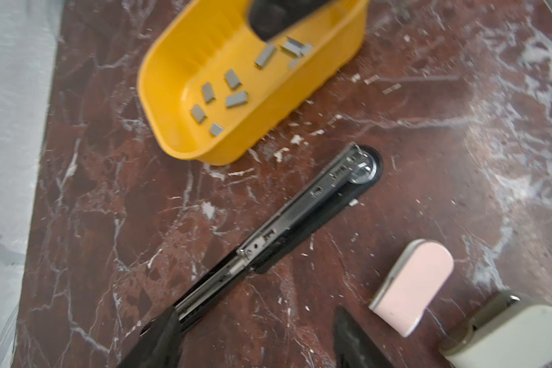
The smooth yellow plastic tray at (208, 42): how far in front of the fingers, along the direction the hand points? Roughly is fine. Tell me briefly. 30 cm from the fingertips.
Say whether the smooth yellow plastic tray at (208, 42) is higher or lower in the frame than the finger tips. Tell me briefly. The smooth yellow plastic tray at (208, 42) is higher in the frame.
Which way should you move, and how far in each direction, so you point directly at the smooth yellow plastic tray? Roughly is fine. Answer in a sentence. Shift 6 cm left and 8 cm up.
